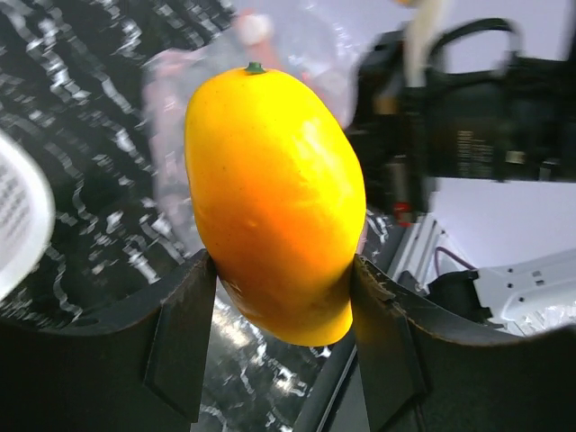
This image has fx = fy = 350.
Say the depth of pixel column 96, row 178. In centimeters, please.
36.2 cm
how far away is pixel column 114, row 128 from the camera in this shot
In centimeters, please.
40.0 cm
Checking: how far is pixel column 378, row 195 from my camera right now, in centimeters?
22.9 cm
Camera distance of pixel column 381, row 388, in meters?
0.055 m
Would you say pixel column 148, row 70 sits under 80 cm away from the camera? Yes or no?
yes
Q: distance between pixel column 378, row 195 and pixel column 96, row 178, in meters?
0.292 m
